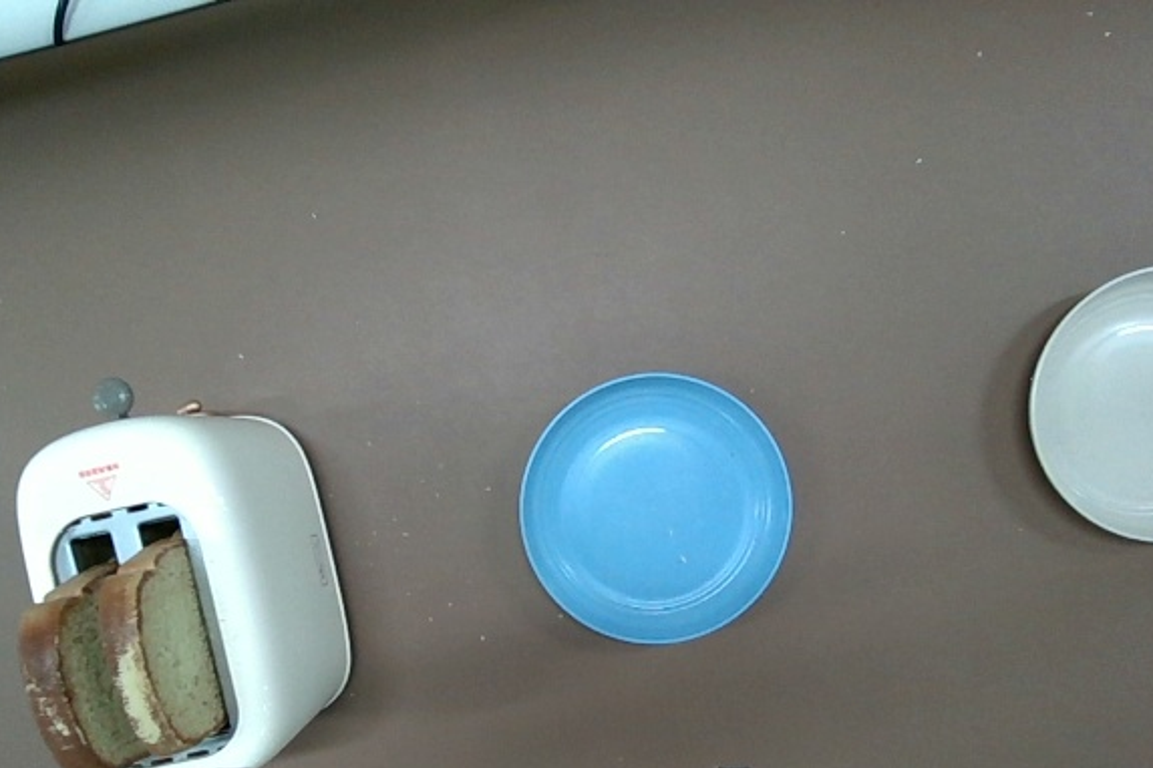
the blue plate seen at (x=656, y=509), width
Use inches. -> About 7.9 inches across.
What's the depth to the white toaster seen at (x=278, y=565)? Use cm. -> Depth: 48.9 centimeters.
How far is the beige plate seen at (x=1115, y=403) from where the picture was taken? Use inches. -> It's roughly 22.4 inches from the lens.
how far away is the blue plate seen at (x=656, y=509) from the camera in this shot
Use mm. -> I'd say 587 millimeters.
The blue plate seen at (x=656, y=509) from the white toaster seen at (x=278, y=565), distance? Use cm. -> Approximately 27.3 centimeters.
